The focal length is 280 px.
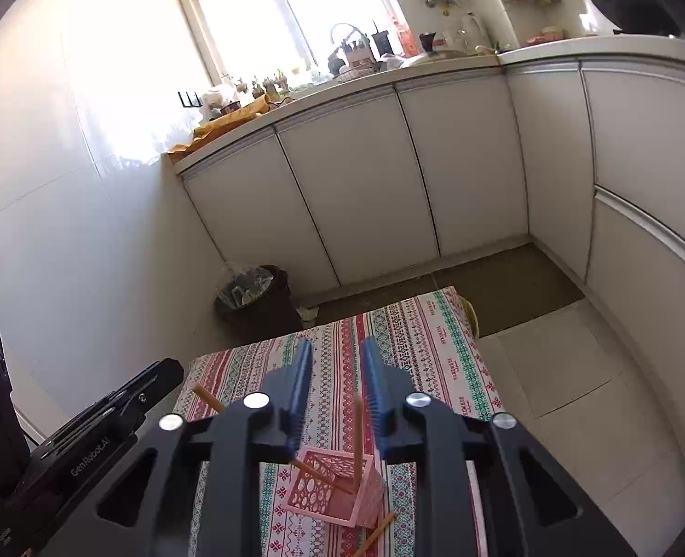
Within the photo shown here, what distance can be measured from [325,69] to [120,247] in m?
1.24

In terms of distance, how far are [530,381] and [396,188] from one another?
71.2 centimetres

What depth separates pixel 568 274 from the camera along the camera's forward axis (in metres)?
0.76

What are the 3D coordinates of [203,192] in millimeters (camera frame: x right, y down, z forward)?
(-496, -307, 893)

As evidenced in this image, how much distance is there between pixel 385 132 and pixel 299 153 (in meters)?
0.28

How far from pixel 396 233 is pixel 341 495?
2.770 ft

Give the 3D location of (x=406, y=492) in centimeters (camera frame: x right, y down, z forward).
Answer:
(7.7, 25.4, 25.9)

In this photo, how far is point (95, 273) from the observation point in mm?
467

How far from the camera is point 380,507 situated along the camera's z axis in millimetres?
253

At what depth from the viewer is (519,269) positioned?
0.92 m

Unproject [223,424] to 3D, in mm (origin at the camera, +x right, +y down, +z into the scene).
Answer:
(-32, 40, 65)

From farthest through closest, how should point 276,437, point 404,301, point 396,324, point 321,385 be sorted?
point 404,301
point 396,324
point 321,385
point 276,437

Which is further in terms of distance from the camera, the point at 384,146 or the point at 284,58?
the point at 284,58

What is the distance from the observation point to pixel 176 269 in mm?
767

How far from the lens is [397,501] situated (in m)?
0.25

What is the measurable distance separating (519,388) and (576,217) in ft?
1.68

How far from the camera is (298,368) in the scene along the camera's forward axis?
0.325 ft

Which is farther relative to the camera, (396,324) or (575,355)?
(575,355)

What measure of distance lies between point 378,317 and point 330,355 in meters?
0.12

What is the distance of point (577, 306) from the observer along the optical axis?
676 mm

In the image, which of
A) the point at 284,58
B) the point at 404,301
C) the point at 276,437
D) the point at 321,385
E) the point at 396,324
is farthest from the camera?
the point at 284,58

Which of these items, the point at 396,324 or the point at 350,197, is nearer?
the point at 396,324

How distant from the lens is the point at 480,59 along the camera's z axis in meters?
0.62
